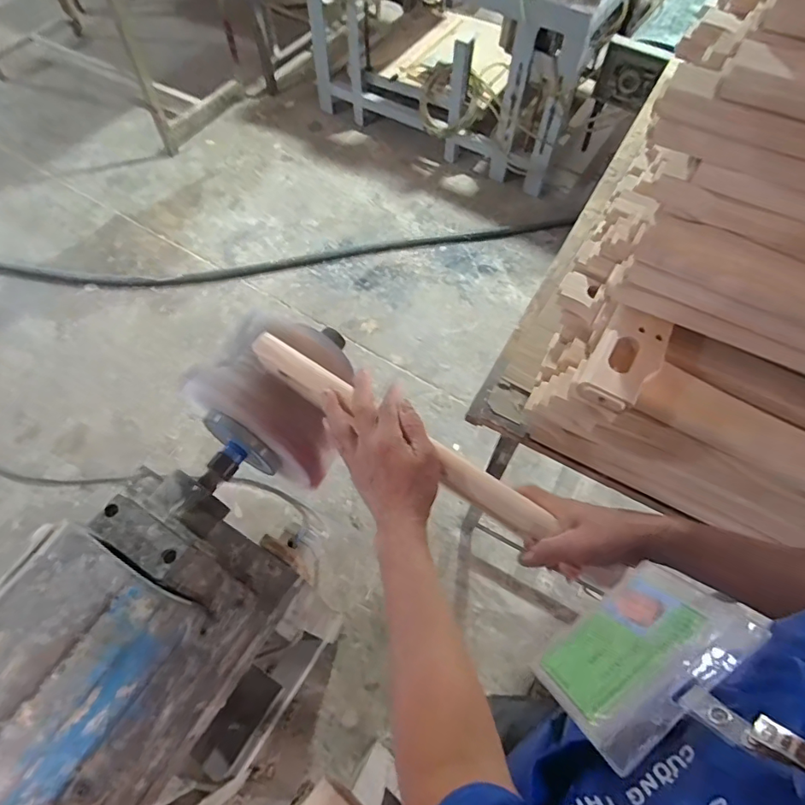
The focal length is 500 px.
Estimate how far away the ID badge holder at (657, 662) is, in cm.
27.2
